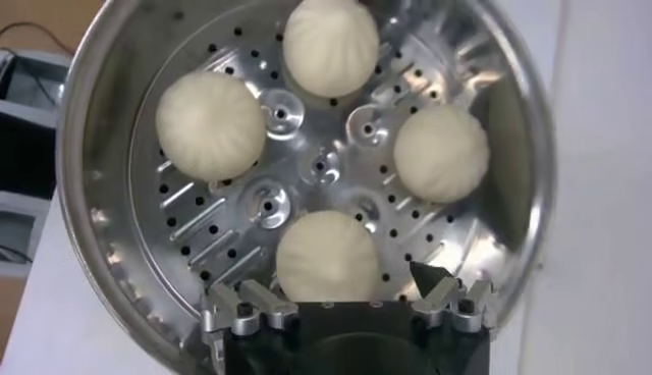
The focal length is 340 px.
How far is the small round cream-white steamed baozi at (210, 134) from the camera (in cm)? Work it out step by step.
True size ≈ 7.2 cm
Edge pixels: (210, 71), (210, 180)
Size in pixels = 180 − 71 = 109 px
Distance from the camera = focal length × true size ÷ size in pixels = 340 × 7.2 ÷ 109 = 22.5 cm
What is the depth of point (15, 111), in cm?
77.1
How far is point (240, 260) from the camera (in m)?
0.252
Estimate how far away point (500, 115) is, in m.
0.244
